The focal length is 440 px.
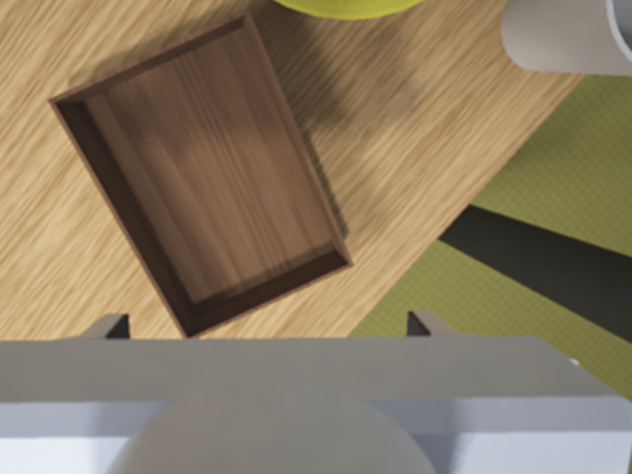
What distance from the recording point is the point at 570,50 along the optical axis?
9.80 inches

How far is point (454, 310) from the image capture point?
1385 mm

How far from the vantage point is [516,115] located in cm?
31.9

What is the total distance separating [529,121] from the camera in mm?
323

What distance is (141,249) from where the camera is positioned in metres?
0.257

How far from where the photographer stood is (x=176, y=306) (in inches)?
10.91

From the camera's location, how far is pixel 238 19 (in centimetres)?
23.6

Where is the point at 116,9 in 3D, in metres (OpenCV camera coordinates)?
(-0.118, -0.134, 0.247)

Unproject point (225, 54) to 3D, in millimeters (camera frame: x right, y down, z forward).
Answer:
(-57, -112, 264)

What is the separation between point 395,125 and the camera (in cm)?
30.2

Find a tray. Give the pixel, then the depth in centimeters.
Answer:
(207, 175), 27.9 centimeters
